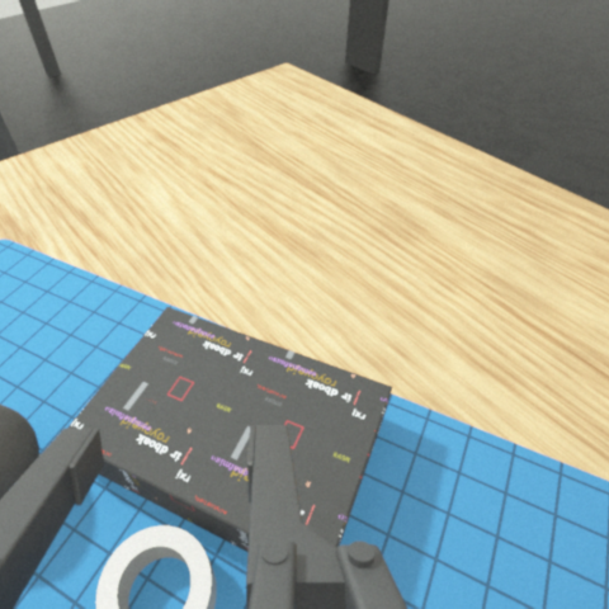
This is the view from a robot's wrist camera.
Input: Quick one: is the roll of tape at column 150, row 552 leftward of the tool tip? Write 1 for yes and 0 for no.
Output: 1
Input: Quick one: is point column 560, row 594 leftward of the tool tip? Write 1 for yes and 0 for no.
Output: 0
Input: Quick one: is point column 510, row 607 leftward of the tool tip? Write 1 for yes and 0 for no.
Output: 0
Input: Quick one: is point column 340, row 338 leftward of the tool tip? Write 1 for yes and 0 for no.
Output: 0
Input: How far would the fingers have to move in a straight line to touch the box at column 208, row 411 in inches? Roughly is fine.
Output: 4 inches
